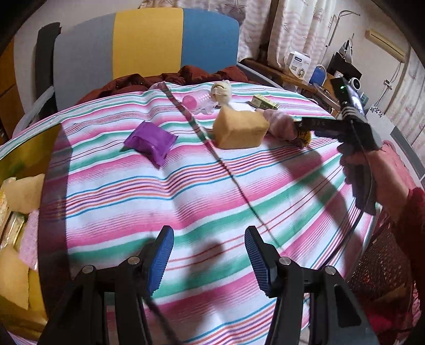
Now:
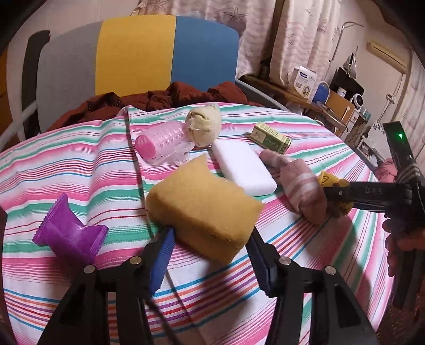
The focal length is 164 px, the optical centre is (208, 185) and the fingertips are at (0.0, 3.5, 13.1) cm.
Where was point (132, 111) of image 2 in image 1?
[169, 84]
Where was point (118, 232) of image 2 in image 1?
[183, 138]
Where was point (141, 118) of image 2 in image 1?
[178, 88]
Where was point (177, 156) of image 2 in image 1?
[208, 108]
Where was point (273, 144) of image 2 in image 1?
[266, 107]
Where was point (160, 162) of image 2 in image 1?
[198, 112]
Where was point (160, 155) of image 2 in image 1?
[198, 107]
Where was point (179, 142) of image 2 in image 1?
[209, 101]
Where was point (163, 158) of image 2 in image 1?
[200, 109]
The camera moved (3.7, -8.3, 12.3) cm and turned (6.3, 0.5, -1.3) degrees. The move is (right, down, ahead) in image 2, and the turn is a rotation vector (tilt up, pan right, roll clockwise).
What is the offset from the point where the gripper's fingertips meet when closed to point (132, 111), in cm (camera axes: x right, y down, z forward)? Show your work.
Match in image 1: (169, 84)
Lens distortion: too large to triangulate
Estimated depth ≈ 23.9 cm
Right of the camera ≈ -13.1 cm
Down from the camera ≈ -12.7 cm
From the fingertips = (right, down, depth) - fingertips = (-13.1, -12.7, 23.9) - (0.0, 3.5, 13.1) = (-13.1, -16.2, 10.8) cm
Between the fingers? no
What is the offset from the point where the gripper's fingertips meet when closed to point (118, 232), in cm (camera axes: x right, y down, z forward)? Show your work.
Match in image 1: (183, 138)
Lens distortion: too large to triangulate
Estimated depth ≈ 11.9 cm
Right of the camera ≈ -7.6 cm
Down from the camera ≈ 4.0 cm
From the fingertips = (right, down, depth) - fingertips = (-7.6, 4.0, 11.9) - (0.0, 3.5, 13.1) = (-7.6, 0.5, -1.2) cm
Between the fingers? no
